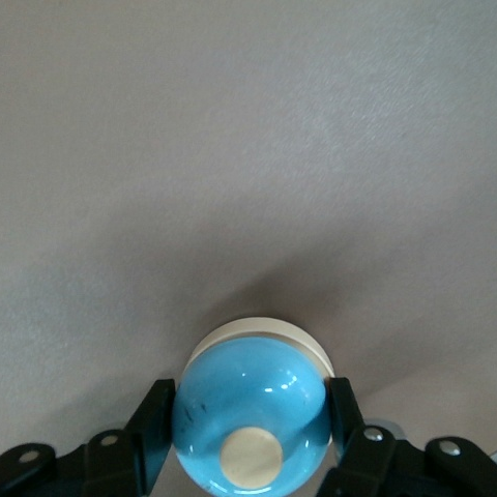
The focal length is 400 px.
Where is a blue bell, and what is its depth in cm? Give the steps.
Pixel: (243, 384)
Opposite edges: (174, 404), (329, 410)
Span in pixels = √((329 - 174)² + (410 - 404)²) = 155 px
Actual span ≈ 5.3 cm
Distance from the camera = focal length × actual span / span in pixels = 400 × 5.3 / 155 = 13.7 cm
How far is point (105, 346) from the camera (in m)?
0.165
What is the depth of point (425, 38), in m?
0.150
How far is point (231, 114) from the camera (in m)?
0.154
